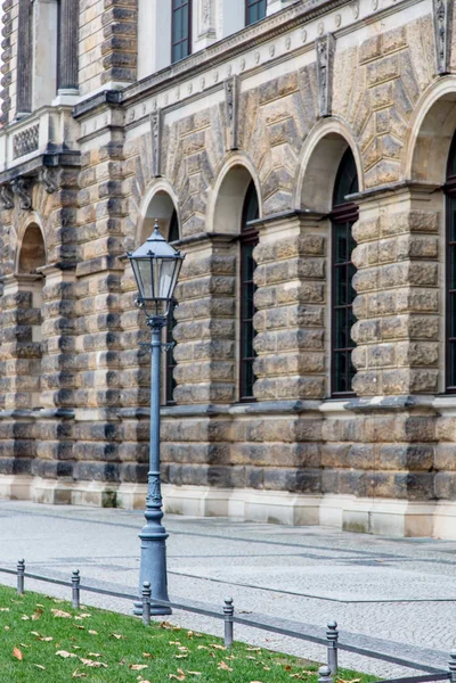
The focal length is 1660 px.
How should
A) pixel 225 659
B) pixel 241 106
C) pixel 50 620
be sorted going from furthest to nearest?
pixel 241 106 → pixel 50 620 → pixel 225 659

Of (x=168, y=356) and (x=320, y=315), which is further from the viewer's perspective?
(x=168, y=356)

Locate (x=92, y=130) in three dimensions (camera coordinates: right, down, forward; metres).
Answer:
(-2.75, -4.30, 33.72)

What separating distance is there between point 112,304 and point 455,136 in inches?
451

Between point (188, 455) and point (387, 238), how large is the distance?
7.54 m

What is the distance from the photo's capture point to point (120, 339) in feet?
108

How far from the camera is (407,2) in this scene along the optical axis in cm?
2297

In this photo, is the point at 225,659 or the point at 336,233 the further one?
the point at 336,233

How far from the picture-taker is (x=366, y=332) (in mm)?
23891

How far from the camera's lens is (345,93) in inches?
970

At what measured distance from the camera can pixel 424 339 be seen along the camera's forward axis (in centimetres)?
2289

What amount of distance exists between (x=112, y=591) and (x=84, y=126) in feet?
68.4

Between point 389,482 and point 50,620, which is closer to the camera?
point 50,620

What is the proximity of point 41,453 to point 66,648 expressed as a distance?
24.1 metres

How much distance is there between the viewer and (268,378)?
26.8 meters

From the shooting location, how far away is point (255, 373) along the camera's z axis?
1075 inches

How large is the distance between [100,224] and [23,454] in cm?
702

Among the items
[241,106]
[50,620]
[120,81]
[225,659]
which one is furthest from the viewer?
[120,81]

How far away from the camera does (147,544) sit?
14977mm

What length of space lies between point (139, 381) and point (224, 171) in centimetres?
523

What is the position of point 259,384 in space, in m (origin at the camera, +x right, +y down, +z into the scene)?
(0.51, 0.70, 27.09)

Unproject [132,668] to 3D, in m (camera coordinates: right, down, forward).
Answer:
(-0.64, 2.19, 11.07)

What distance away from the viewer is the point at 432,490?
22.7 metres
